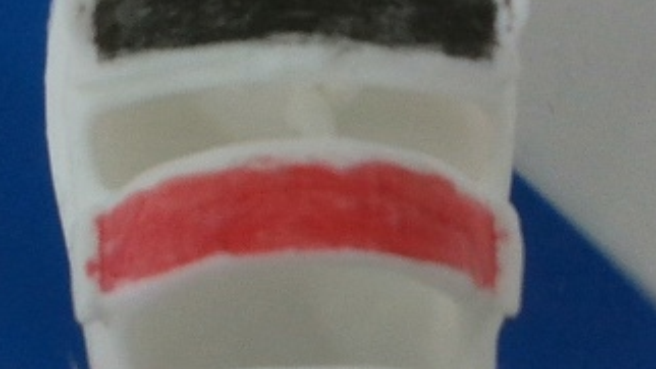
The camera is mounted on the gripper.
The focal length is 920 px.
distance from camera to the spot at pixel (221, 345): 9.1 cm
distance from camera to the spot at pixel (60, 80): 9.7 cm
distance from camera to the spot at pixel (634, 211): 17.3 cm
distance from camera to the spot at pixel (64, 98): 9.5 cm
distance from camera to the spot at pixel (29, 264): 16.2 cm
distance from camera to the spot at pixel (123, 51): 9.2 cm
